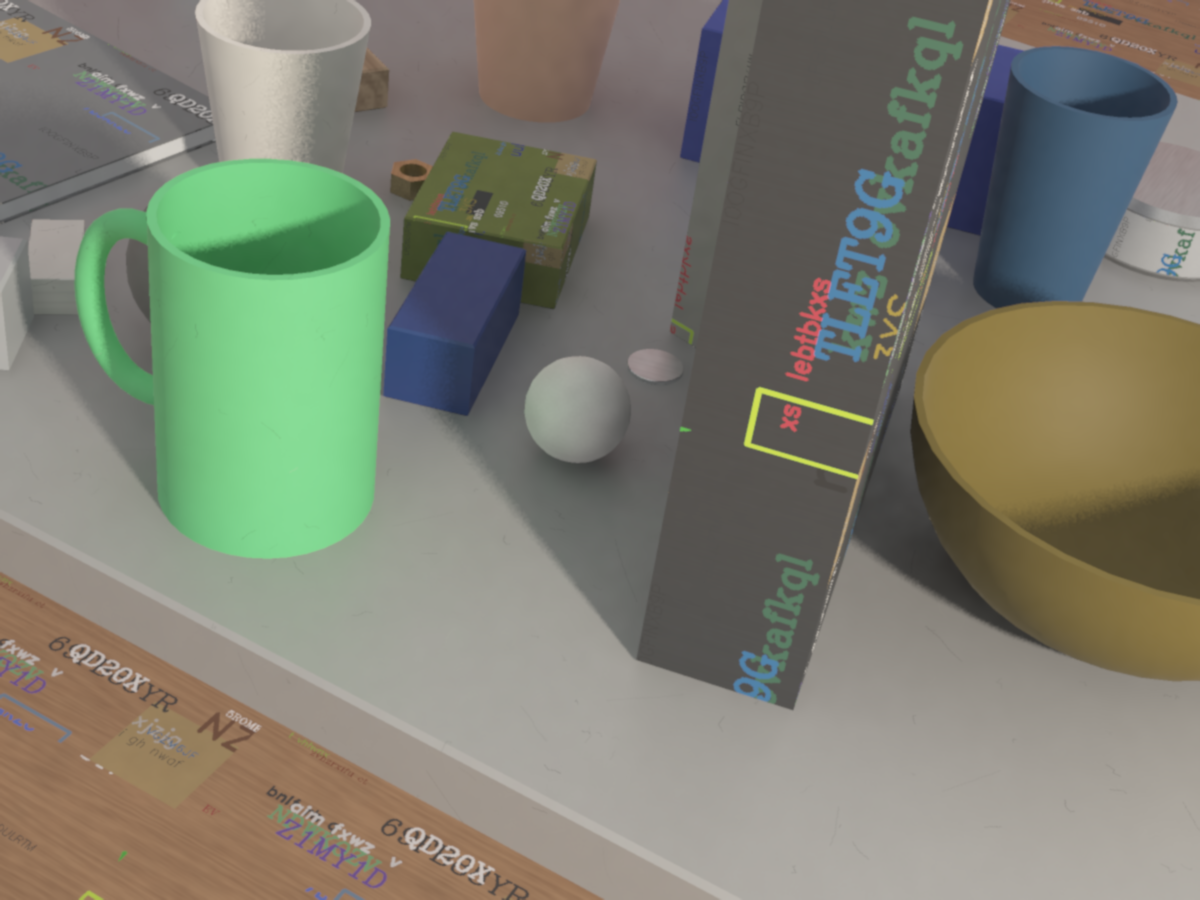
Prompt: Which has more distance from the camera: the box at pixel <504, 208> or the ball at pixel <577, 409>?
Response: The box.

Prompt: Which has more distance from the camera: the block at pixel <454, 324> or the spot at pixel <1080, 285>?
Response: The spot at pixel <1080, 285>.

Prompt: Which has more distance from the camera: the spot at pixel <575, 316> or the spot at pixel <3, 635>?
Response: The spot at pixel <3, 635>.

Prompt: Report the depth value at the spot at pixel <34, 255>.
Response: 68.1 centimeters.

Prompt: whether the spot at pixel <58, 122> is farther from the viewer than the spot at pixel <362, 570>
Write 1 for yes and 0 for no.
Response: 1

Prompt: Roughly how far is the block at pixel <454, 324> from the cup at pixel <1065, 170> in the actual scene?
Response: 27.0 centimeters.

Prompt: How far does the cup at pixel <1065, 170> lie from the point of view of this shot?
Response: 71.9 centimeters.

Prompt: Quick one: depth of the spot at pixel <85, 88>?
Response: 81.2 centimeters.

